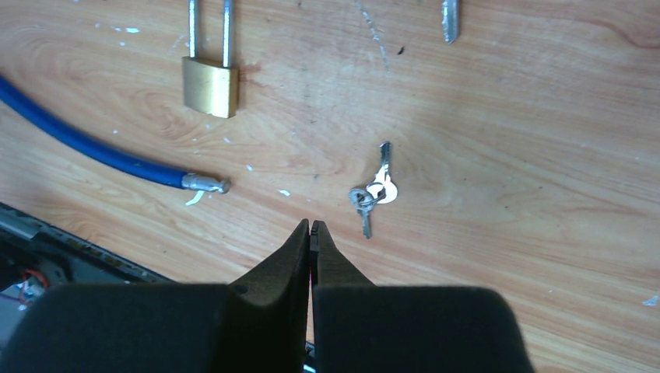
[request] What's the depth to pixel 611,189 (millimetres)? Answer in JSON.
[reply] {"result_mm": 138}
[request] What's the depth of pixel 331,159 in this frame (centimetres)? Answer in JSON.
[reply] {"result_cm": 18.0}
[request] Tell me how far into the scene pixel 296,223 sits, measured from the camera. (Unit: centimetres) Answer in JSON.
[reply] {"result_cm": 21.3}
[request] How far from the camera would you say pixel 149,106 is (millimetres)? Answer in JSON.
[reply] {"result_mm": 210}
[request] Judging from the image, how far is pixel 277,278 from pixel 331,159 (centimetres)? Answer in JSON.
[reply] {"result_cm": 10.5}
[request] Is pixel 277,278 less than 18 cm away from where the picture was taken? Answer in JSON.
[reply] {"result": true}
